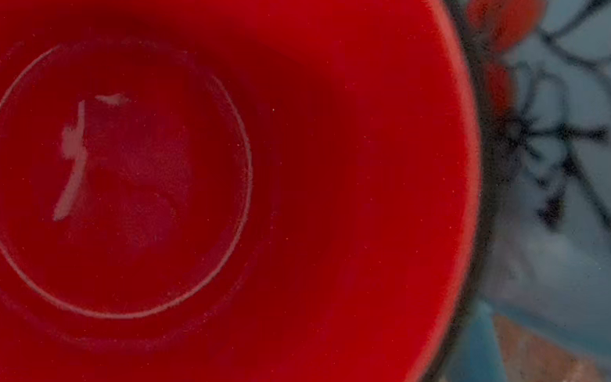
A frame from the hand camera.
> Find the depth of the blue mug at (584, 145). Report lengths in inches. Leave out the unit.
2.9
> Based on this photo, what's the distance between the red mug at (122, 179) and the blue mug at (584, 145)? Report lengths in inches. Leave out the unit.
3.7
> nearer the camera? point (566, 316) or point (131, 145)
point (566, 316)
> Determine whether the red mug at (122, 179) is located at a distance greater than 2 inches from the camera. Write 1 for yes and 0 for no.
1
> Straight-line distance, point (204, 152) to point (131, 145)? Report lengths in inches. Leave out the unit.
0.7
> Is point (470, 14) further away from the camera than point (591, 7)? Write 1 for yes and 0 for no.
1
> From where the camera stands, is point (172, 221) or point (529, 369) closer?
point (172, 221)
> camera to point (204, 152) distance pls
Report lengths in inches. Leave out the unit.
5.3
